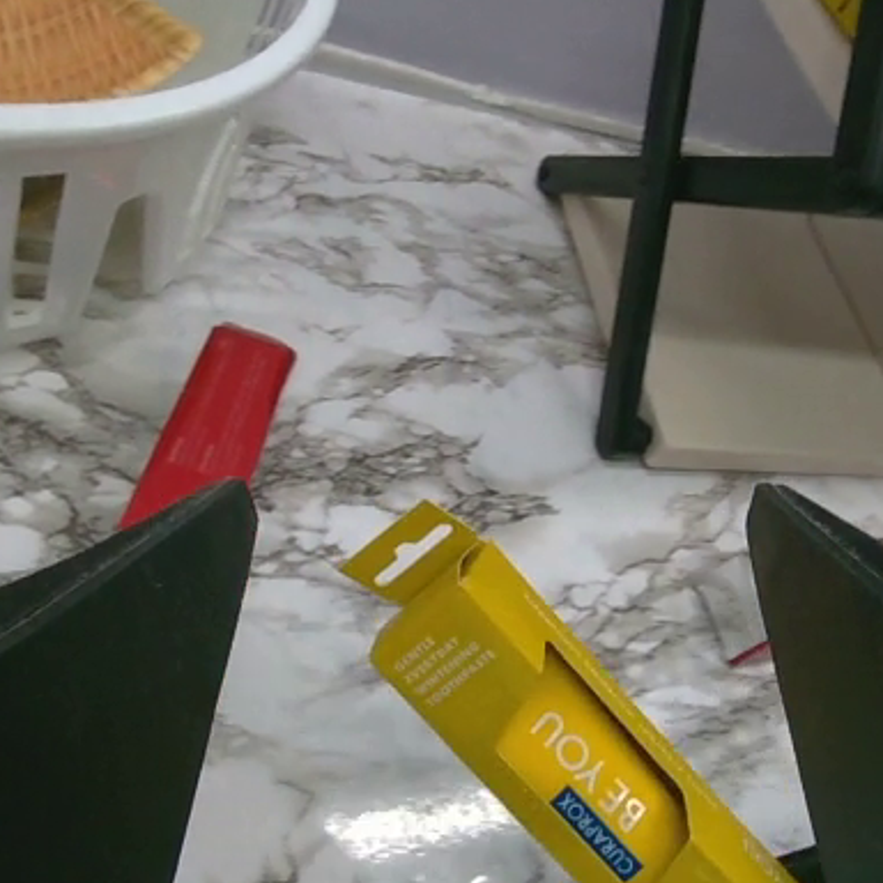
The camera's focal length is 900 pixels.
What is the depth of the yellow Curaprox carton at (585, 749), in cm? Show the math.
Actual size ≈ 4.4 cm
Opposite edges: (516, 812), (634, 706)
Size in the image = √((634 - 516)² + (812 - 706)²) = 159 px
Distance = focal length · actual size / size in the image = 900 · 4.4 / 159 = 24.9 cm
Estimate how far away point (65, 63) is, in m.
0.397
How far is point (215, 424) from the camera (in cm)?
37.0
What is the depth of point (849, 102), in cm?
37.2
